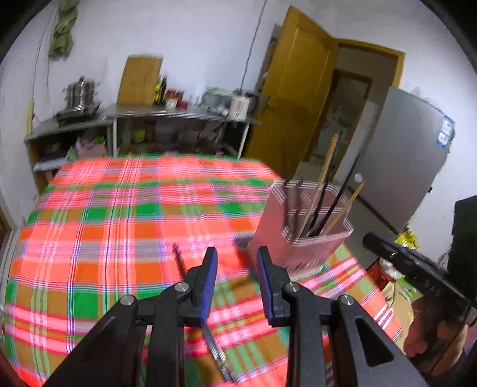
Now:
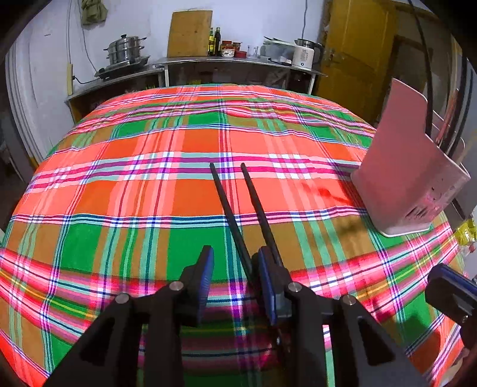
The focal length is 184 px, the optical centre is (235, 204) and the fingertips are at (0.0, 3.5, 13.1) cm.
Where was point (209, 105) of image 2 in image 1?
[149, 191]
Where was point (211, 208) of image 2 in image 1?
[156, 279]
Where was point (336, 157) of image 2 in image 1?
[238, 230]
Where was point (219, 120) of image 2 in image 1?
[156, 209]
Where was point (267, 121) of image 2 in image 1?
[190, 207]
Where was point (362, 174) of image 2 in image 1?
[252, 245]
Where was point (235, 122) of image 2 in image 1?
[167, 210]
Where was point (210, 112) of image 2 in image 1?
[150, 201]
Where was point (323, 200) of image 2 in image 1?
[222, 268]
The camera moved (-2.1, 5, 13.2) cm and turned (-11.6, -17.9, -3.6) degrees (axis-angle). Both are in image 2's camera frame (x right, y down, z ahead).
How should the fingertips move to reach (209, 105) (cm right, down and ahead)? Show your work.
In image 1: (149, 191)
Lens distortion: too large to triangulate
Depth by eye ≈ 27.9 cm
Right of the camera ≈ -4.5 cm
Down from the camera ≈ -16.9 cm
Offset = (right, down, depth) − fingertips = (-4.5, -16.9, 27.9) − (0.0, 3.5, 13.1) = (-4.5, -20.4, 14.8) cm
If I closed now, would that point be between the fingertips? no
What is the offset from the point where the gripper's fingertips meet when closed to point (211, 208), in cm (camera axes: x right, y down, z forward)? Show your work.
In image 1: (156, 279)
Lens distortion: too large to triangulate
Depth by eye ≈ 15.0 cm
Right of the camera = (x − centre x) × depth ÷ focal length = (211 − 235) × 15.0 ÷ 184 = -2.0 cm
Down from the camera = (y − centre y) × depth ÷ focal length = (208 − 204) × 15.0 ÷ 184 = 0.3 cm
Offset = (right, down, depth) − fingertips = (-2.0, 0.3, 15.0) − (0.0, 3.5, 13.1) = (-2.0, -3.2, 1.9) cm
If I closed now, would that point be between the fingertips? no
